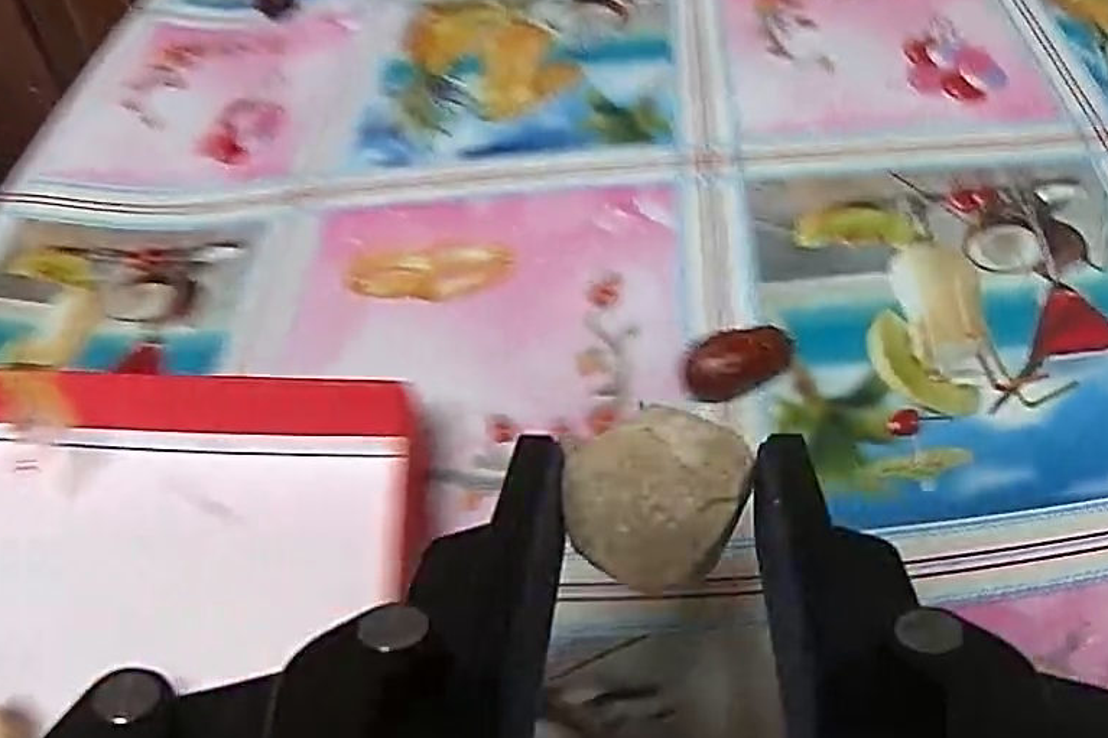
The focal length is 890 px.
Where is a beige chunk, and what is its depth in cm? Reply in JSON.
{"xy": [659, 485], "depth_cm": 11.5}
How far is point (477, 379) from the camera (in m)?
0.243
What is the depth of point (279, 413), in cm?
21.1
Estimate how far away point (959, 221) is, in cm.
26.9
